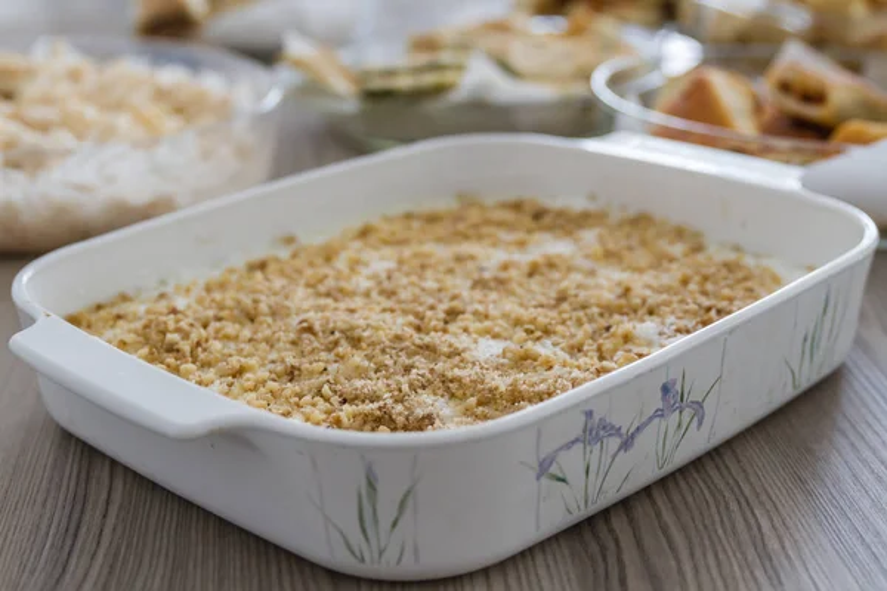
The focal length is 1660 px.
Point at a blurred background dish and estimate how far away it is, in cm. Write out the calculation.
Position in the image: (470, 79)
Opposite edges: (293, 93), (698, 49)
Size in the image = sqrt((698 - 293)^2 + (93 - 49)^2) = 407 px
Real size ≈ 24.8 cm
Distance from the camera = focal length * real size / size in the image = 1660 * 24.8 / 407 = 101.1 cm
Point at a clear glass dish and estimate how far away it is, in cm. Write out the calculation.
Position in the image: (463, 113)
Opposite edges: (303, 104), (697, 45)
Size in the image = sqrt((697 - 303)^2 + (104 - 45)^2) = 398 px
Real size ≈ 23.9 cm
Distance from the camera = focal length * real size / size in the image = 1660 * 23.9 / 398 = 99.7 cm
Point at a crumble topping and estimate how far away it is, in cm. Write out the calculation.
Position in the image: (435, 312)
Opposite edges: (74, 324), (778, 277)
Size in the image = sqrt((778 - 74)^2 + (324 - 277)^2) = 706 px
Real size ≈ 31.4 cm
Distance from the camera = focal length * real size / size in the image = 1660 * 31.4 / 706 = 73.8 cm
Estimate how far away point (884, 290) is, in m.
0.845
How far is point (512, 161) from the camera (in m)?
0.876
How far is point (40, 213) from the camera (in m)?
0.849
